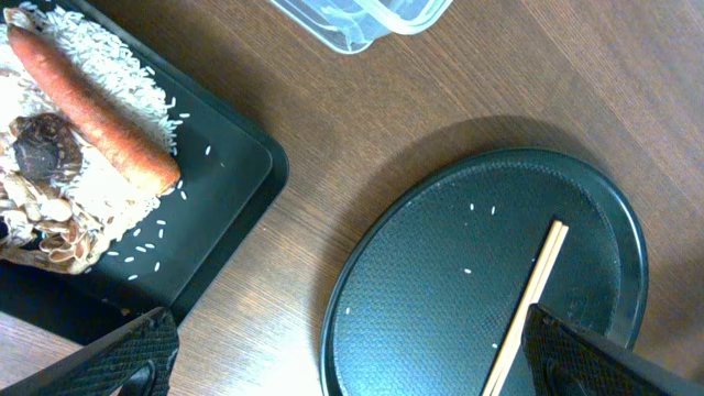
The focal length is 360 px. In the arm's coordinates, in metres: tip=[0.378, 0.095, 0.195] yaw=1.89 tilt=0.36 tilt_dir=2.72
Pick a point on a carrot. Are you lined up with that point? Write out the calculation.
Carrot: pixel (143, 163)
Spot straight below the gripper: (289, 193)
Offset right in the image ≈ -0.095 m
Offset up in the image ≈ 0.029 m
Image right, in the arm's axes = (cos(yaw), sin(yaw)) = (cos(1.89), sin(1.89)) = (-0.314, 0.949)
Image up, in the arm's axes = (-sin(yaw), cos(yaw)) = (-0.949, -0.314)
Move = offset right × image right + offset up × image up = -0.095 × (-0.314, 0.949) + 0.029 × (-0.949, -0.314) = (0.002, -0.099) m
New position = tip + move = (0.378, 0.095) + (0.002, -0.099) = (0.380, -0.004) m
Distance to move = √(0.002² + (-0.099)²) = 0.099 m
Lined up (within 0.02 m)? 0.099 ≥ 0.02, so no
